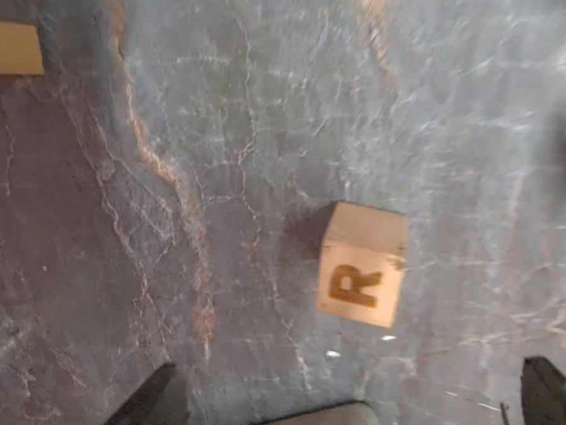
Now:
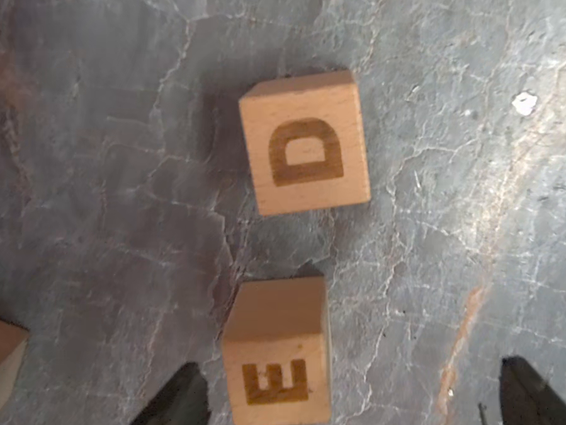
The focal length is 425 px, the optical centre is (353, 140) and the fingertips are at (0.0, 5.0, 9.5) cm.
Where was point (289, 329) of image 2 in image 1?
out of view
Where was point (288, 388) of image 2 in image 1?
out of view
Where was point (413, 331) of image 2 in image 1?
out of view
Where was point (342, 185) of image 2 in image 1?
out of view
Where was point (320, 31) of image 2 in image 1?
out of view
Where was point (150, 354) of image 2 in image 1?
[512, 218]
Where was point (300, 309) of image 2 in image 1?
out of view
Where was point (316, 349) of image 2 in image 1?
out of view
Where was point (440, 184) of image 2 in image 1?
out of view
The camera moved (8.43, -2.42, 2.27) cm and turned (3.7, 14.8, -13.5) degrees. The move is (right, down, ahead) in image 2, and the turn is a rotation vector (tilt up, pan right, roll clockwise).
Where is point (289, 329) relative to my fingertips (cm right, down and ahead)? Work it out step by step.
Match in image 1: out of view, so can't triangulate
Estimated depth: about 12.6 cm
Right of the camera: about -1.9 cm
Down from the camera: about 5.2 cm
From the fingertips = (right, down, depth) - fingertips = (-1.9, 5.2, 12.6) - (0.0, 5.0, 9.5) = (-1.9, 0.2, 3.1) cm
Between the fingers? no
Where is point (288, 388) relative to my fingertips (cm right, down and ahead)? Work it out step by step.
Match in image 1: out of view, so can't triangulate
Estimated depth: about 12.7 cm
Right of the camera: about -2.0 cm
Down from the camera: about 6.9 cm
From the fingertips = (right, down, depth) - fingertips = (-2.0, 6.9, 12.7) - (0.0, 5.0, 9.5) = (-2.0, 1.9, 3.2) cm
Between the fingers? no
